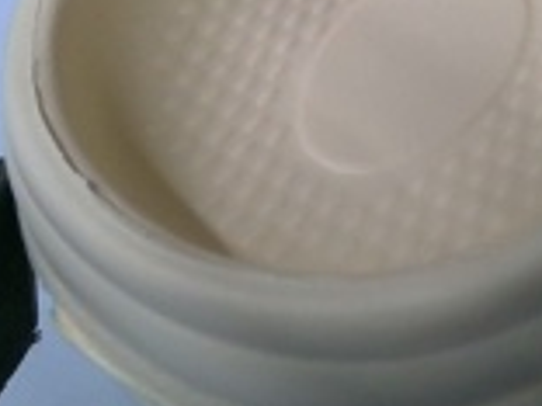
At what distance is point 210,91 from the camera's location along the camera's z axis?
9.6cm

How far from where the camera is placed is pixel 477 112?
0.291 ft

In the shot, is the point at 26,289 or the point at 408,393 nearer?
the point at 408,393

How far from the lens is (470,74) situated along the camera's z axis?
91mm

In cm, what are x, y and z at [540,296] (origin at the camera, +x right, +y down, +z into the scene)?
(2.3, 0.8, 6.3)

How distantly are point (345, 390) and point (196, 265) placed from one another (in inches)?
0.66

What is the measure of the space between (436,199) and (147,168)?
3.3cm

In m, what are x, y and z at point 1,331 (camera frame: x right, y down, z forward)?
(-0.028, 0.013, 0.084)

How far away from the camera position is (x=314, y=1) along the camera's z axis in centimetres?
10.1

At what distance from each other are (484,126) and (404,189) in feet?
0.041

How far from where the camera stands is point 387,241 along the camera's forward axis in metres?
0.084

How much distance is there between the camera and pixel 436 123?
9.0 centimetres

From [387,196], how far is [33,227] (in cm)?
3.8

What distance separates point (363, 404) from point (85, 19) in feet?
0.179

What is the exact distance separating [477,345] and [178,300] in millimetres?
26

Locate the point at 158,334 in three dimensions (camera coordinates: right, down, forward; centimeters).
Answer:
(-1.0, 1.2, 7.2)

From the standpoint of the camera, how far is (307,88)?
95 mm

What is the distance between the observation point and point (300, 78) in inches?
3.79

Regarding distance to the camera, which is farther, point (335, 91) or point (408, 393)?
point (335, 91)

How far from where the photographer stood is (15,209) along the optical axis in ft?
0.276
